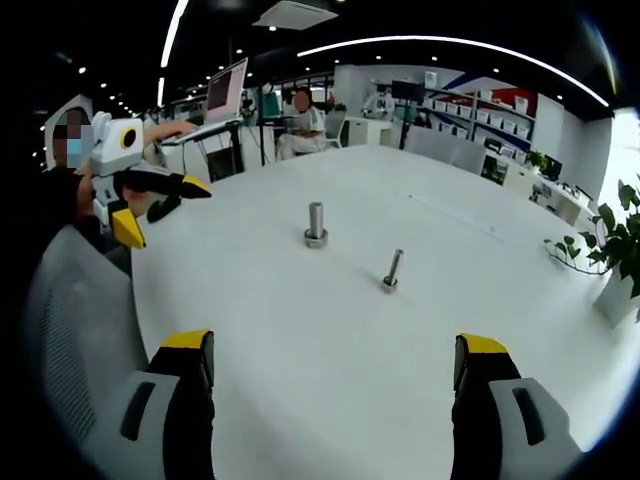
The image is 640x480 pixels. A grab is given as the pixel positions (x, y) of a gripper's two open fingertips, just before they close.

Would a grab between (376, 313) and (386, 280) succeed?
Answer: No

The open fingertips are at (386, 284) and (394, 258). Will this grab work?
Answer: Yes

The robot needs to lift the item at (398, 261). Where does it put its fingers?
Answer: [[380, 261], [408, 281]]

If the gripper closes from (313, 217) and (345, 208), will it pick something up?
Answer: No

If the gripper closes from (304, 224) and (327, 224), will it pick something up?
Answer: Yes

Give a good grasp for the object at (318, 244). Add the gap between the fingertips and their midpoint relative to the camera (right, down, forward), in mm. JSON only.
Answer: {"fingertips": [[299, 224], [331, 223]], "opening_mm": 46, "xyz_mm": [-16, -29, 302]}

